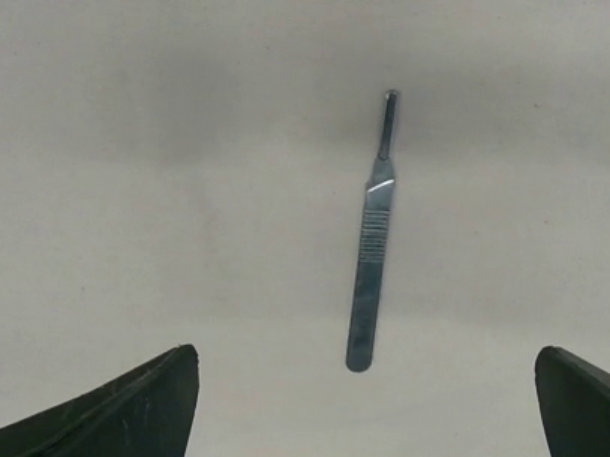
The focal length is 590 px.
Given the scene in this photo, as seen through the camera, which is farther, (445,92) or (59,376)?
(59,376)

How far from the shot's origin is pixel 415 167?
20.2 centimetres

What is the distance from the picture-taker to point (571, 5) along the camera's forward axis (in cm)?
17.0

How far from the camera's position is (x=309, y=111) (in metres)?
0.194

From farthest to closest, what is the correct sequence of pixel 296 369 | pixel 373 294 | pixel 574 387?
pixel 296 369
pixel 373 294
pixel 574 387

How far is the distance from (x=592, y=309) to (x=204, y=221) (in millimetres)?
158

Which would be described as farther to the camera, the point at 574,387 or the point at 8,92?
the point at 8,92

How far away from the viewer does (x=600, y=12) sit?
17.0cm

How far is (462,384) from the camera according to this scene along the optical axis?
258 mm

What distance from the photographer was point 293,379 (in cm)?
26.3

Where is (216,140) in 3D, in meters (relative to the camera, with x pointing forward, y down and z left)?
(0.202, -0.029, 0.029)

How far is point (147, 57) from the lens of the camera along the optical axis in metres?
0.190

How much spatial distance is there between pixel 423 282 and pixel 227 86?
102 mm

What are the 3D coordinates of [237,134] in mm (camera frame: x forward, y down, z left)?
(201, -30, 21)

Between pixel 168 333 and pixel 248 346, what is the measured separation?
0.033m

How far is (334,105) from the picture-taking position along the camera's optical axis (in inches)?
7.58

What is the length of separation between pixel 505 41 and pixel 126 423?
14.7 centimetres

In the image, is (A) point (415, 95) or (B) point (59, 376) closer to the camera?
(A) point (415, 95)

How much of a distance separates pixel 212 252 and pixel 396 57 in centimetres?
9.8

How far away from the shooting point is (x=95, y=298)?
244 mm

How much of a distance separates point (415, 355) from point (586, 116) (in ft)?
0.393

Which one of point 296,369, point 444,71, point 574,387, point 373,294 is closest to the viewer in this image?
point 574,387

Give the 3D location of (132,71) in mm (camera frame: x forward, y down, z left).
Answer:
(192, -48, 52)
